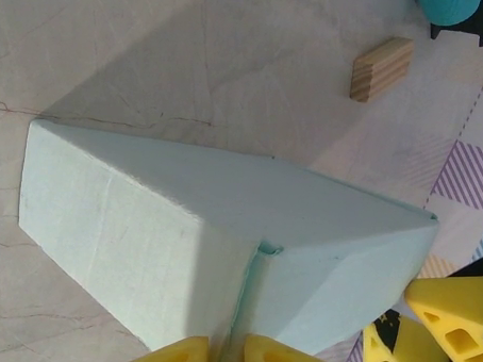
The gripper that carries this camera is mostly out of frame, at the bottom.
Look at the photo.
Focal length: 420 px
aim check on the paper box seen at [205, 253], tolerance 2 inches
yes

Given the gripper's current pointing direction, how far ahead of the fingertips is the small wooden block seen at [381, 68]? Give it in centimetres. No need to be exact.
23 centimetres

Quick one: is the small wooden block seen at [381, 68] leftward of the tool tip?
no

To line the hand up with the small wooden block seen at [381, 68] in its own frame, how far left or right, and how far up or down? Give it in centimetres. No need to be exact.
11 centimetres right, 3 centimetres up

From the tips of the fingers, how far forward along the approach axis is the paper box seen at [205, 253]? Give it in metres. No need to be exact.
0.01 metres

